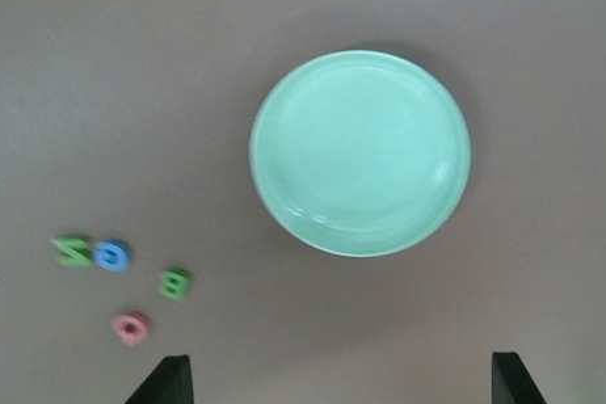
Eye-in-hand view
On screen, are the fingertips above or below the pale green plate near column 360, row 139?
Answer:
below
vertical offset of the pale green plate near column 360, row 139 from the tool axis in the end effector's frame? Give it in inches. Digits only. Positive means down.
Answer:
-2.3
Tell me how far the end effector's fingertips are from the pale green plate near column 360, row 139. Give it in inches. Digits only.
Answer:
13.1
